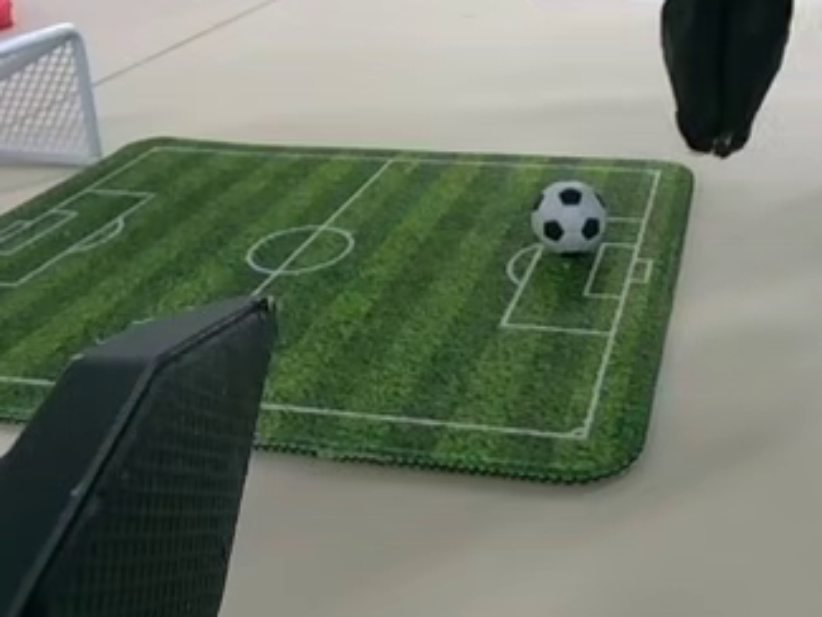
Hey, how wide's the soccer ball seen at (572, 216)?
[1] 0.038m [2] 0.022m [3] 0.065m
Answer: [2] 0.022m
